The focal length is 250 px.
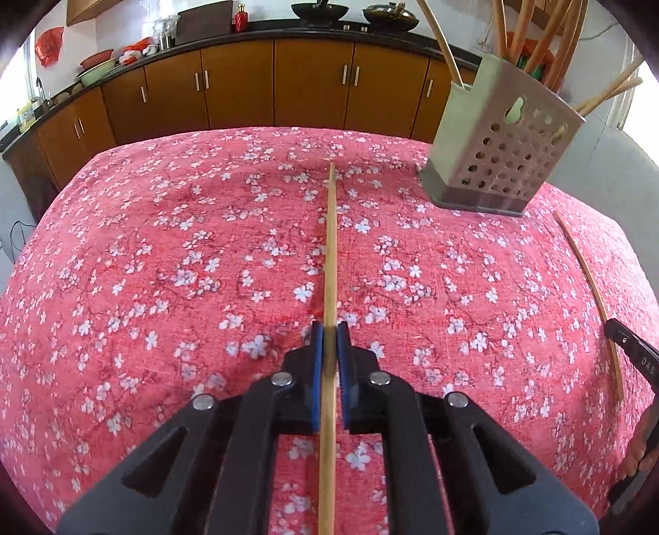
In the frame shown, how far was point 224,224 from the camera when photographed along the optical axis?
0.554ft

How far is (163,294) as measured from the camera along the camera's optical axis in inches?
5.16

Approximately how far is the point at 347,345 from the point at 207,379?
0.07m

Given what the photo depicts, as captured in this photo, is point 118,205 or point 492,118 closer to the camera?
point 492,118

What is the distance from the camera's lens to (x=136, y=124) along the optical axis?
1.04 meters

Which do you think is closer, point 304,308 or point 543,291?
point 304,308

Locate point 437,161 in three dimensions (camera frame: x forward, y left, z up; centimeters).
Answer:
(19.9, -9.9, 9.7)

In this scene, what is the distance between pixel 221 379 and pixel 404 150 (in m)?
0.28

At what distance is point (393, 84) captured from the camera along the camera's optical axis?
1001 millimetres

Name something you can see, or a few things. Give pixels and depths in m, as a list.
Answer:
- grey perforated utensil holder (503, 156): 0.159 m

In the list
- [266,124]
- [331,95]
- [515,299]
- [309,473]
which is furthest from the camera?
[266,124]

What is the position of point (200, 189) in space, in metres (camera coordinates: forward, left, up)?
(0.188, 0.108, 0.067)

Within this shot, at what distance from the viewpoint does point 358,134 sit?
275 millimetres

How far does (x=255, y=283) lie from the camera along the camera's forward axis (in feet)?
0.47

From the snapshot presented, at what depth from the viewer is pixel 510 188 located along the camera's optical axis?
0.624 ft

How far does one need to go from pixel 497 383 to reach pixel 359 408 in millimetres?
108

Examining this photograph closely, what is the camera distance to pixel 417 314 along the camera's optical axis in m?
0.14

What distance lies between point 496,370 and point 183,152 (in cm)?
34.7
